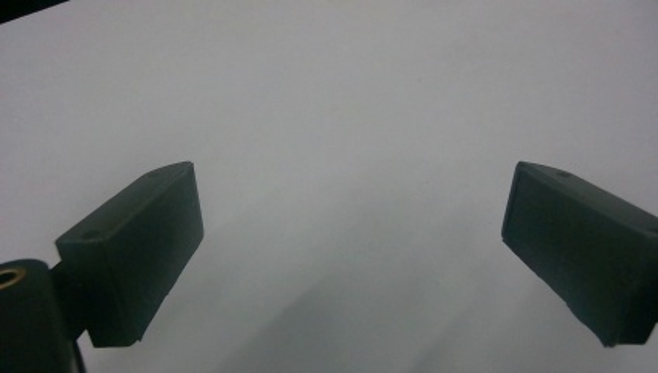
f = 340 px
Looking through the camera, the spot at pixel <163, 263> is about 7.8 centimeters away.
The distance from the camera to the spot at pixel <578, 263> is 7.2 centimeters.
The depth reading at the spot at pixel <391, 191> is 14.8 centimeters.
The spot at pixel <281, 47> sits 23.3 centimeters from the camera.
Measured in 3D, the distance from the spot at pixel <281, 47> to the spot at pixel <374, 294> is 18.2 centimeters.
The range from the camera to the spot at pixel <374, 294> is 12.1 centimeters.
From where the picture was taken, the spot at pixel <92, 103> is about 21.3 centimeters away.
